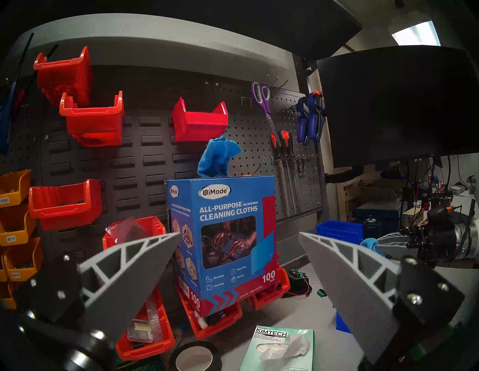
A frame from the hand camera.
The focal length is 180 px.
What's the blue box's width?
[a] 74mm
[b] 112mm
[a] 74mm

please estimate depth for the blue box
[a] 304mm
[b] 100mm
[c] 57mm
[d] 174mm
[a] 304mm

